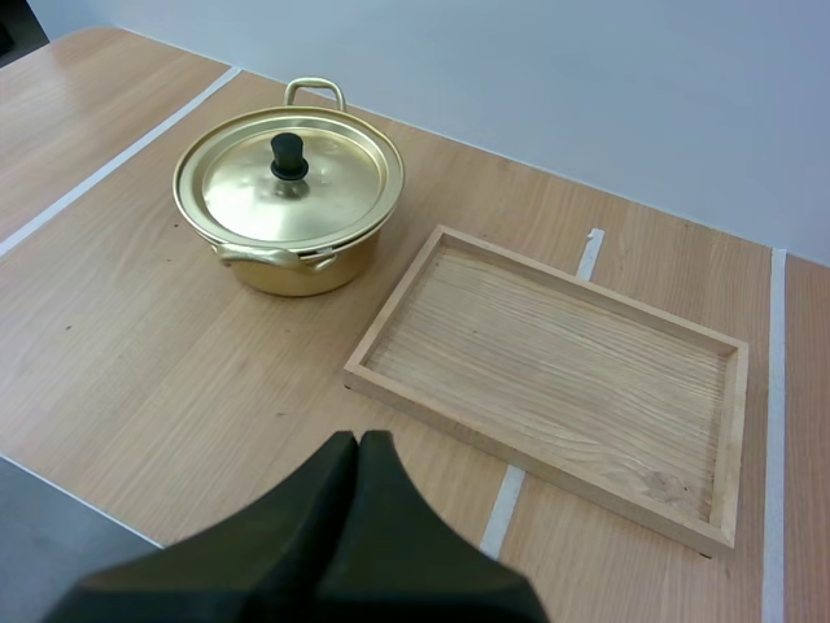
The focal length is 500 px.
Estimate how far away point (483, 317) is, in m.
0.392
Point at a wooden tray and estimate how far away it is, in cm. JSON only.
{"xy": [544, 357], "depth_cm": 37.4}
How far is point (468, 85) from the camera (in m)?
0.484
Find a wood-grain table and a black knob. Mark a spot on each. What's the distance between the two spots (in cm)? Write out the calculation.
Wood-grain table: pixel (143, 352), depth ≈ 36.3 cm
Black knob: pixel (288, 155), depth ≈ 35.8 cm
Difference across the image ≈ 17.7 cm
Depth difference = 36.3 − 35.8 = 0.5 cm
Total distance = √(difference across the image² + depth difference²) = √(17.7² + 0.5²) = 17.7 cm
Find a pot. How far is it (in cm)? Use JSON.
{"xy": [291, 265], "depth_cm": 33.0}
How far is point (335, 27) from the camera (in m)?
0.498
